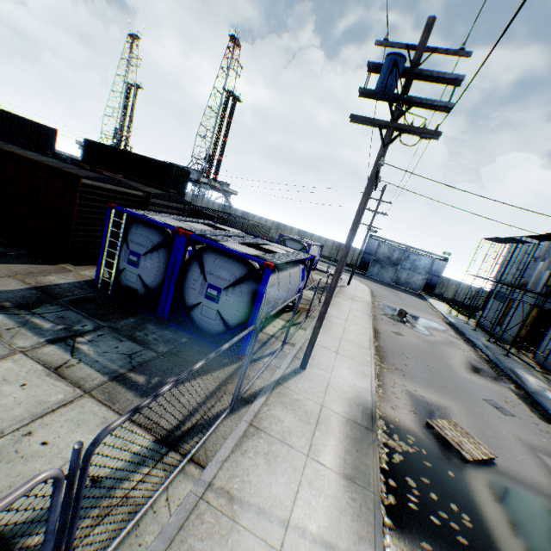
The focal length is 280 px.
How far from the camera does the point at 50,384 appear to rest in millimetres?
5262

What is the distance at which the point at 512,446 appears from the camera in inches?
339

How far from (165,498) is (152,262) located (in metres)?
6.50

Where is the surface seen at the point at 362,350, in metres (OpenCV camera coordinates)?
(3.72, 3.24, 11.84)

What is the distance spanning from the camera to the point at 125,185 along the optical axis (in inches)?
477

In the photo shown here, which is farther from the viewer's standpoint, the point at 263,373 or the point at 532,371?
the point at 532,371

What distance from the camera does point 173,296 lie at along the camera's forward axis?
8.73 metres

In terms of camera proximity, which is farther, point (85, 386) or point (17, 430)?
point (85, 386)

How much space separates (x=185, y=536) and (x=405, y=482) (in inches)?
185

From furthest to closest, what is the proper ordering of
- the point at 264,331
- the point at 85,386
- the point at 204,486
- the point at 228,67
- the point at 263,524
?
1. the point at 228,67
2. the point at 264,331
3. the point at 85,386
4. the point at 204,486
5. the point at 263,524

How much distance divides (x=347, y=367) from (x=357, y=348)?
2306mm

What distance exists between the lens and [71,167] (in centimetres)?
1123

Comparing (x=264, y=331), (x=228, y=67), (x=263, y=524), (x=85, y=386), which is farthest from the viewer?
(x=228, y=67)

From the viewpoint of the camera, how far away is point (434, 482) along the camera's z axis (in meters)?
6.16

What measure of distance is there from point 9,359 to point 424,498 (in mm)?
8913

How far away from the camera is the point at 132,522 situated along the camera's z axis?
11.3ft

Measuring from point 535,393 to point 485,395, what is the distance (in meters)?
4.14

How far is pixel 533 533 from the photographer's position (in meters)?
5.67

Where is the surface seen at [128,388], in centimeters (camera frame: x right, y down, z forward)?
(-307, 237, 576)

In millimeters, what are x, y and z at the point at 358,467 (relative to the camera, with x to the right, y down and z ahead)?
(1706, 3933, 5656)

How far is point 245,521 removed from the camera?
4027 mm

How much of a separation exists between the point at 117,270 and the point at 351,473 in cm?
892

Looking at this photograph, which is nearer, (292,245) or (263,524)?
(263,524)
